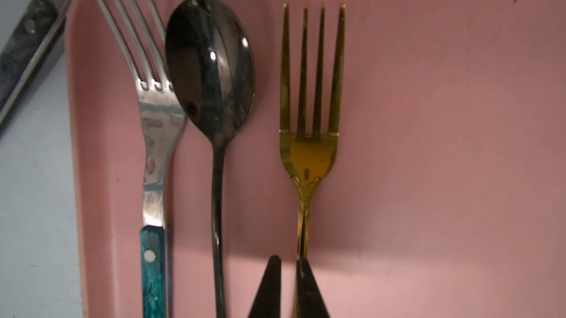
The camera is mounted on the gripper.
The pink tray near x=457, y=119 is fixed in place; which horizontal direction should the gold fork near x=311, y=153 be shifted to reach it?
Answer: Right.
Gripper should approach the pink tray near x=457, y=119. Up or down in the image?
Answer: Up.
